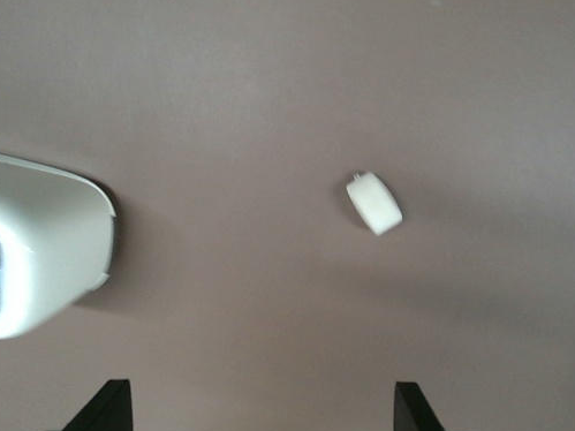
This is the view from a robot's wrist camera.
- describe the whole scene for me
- A plain brownish-grey surface fills most of the view. A small white rounded block lies right of center, and a larger glossy white object is cut off by the left edge. Two dark gripper fingers poke in along the bottom.
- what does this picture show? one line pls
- A wrist-camera view of a mostly bare brownish-grey surface with a small white piece, part of a bigger shiny white object, and two black gripper tips.
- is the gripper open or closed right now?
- open, fingers spread apart
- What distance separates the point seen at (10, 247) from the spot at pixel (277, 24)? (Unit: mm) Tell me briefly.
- That's roughly 325mm.
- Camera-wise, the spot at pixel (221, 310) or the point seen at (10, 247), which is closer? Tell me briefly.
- The point seen at (10, 247) is closer to the camera.
